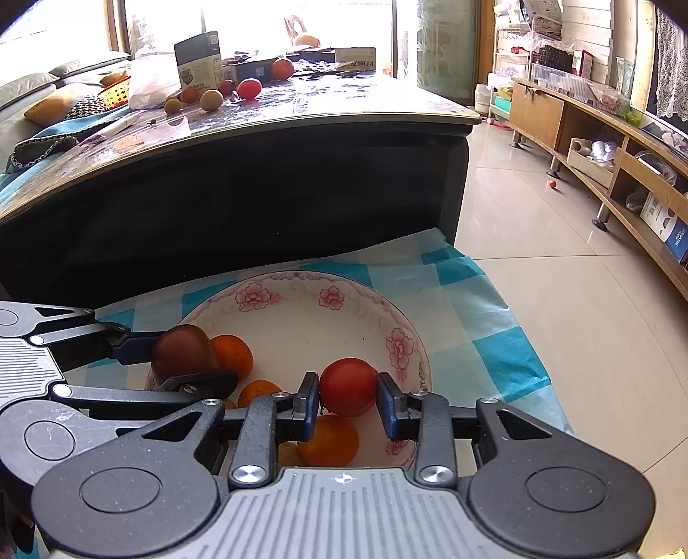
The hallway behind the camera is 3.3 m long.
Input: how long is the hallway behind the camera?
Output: 3.3 m
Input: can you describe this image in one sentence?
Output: Black gripper jaws are over a flower-patterned plate of small round red and orange produce on a blue-and-white checked cloth, with a cluttered table and a wooden cabinet in the background.
Input: Please tell me the depth of the bright red tomato located at (347,385) as seen from the camera. Use a full sentence.
Output: In this image, the depth of the bright red tomato located at (347,385) is roughly 131 mm.
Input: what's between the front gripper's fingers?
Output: a round red tomato
Input: How far does the blue-and-white checked cloth located at (486,344) sit from the surface at (477,96)? Use a full sentence.
Output: As the crow flies, the surface at (477,96) to the blue-and-white checked cloth located at (486,344) is 2351 mm.
Input: Looking at this photo, what's the depth of the tiled floor located at (559,280)? Use a full sentence.
Output: Seen from the camera, the tiled floor located at (559,280) lies at a depth of 670 mm.
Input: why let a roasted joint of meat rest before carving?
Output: so it keeps its juices
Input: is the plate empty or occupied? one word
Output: Occupied
